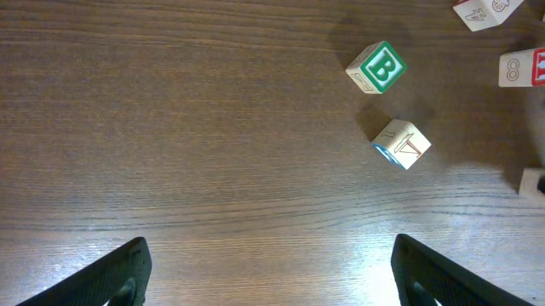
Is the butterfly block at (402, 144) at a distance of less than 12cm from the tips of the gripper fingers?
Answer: no
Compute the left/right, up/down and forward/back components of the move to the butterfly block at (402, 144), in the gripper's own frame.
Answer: right 11.0cm, then down 2.4cm, then forward 14.4cm
